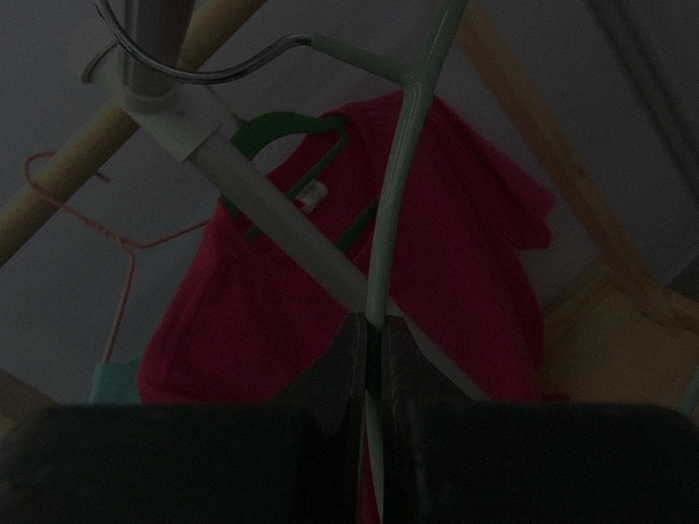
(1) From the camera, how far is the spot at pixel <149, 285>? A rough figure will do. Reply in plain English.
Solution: From the viewpoint of this photo, the spot at pixel <149, 285> is 53 centimetres away.
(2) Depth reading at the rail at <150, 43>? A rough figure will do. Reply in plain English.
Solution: The range from the camera to the rail at <150, 43> is 16 centimetres.
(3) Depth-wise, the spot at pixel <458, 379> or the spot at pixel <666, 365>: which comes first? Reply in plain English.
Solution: Between the spot at pixel <458, 379> and the spot at pixel <666, 365>, the lens is nearest to the spot at pixel <458, 379>.
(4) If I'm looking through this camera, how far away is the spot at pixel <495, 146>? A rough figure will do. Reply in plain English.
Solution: From the lens, the spot at pixel <495, 146> is about 54 centimetres away.
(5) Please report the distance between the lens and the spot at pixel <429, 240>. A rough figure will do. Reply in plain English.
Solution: The spot at pixel <429, 240> is at a depth of 46 centimetres.
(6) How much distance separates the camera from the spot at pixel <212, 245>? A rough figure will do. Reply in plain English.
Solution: The estimated depth of the spot at pixel <212, 245> from the camera is 35 centimetres.
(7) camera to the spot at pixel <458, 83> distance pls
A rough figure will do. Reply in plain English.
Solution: In this image, the depth of the spot at pixel <458, 83> is roughly 52 centimetres.
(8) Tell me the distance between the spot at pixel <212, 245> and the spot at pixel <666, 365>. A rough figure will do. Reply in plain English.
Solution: The real-world distance between the spot at pixel <212, 245> and the spot at pixel <666, 365> is approximately 49 centimetres.
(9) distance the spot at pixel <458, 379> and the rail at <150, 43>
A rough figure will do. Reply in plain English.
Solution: A straight line from the spot at pixel <458, 379> to the rail at <150, 43> would be 22 centimetres long.
